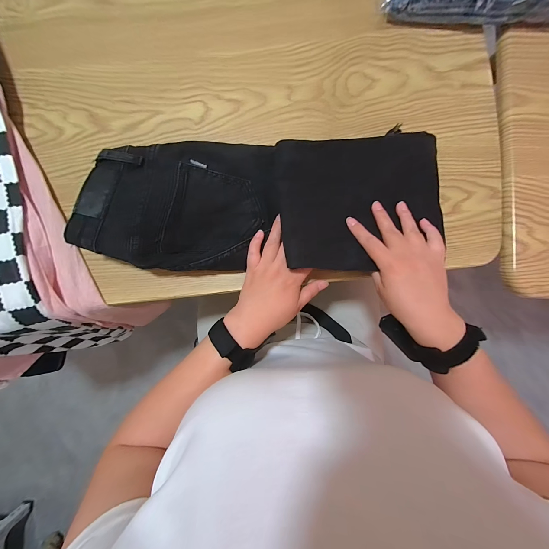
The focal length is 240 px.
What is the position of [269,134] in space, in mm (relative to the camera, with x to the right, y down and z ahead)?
(-7, -203, 355)

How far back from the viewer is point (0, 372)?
17.48 inches

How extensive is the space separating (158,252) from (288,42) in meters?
0.362

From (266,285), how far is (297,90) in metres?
0.291

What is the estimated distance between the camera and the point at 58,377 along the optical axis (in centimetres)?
101.2

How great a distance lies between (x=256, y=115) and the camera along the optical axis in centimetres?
36.0

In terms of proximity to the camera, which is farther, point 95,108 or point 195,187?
point 95,108

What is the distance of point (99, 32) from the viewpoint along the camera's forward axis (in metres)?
0.362

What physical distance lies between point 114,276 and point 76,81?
0.302 metres

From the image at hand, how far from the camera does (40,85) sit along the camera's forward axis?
36.6 cm

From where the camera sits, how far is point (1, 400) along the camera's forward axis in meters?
1.005

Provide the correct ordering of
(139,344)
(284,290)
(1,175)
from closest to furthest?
(284,290) < (1,175) < (139,344)

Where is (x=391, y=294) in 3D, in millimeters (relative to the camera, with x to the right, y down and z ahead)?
(136, 23, 285)

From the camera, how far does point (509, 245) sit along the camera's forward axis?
0.337 meters

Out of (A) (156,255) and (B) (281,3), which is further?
(B) (281,3)

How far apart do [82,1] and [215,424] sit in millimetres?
616

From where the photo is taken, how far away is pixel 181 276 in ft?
1.148

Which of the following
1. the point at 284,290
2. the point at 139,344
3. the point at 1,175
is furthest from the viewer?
the point at 139,344

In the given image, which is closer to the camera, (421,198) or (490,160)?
(421,198)

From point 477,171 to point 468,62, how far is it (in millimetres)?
166

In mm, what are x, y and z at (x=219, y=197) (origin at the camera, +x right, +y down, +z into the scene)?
(-73, -103, 327)

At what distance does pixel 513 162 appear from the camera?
13.34 inches

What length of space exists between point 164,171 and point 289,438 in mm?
328
